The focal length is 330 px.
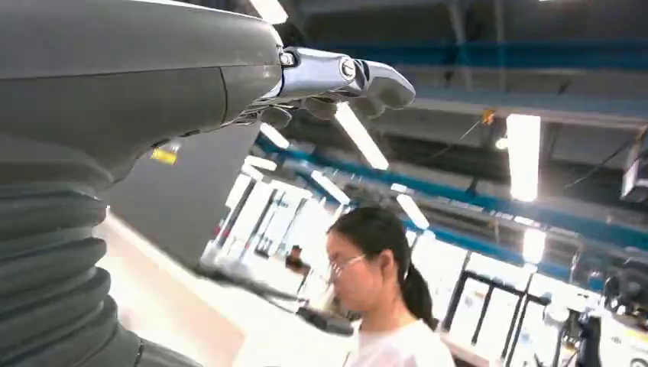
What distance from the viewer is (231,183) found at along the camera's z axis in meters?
0.471
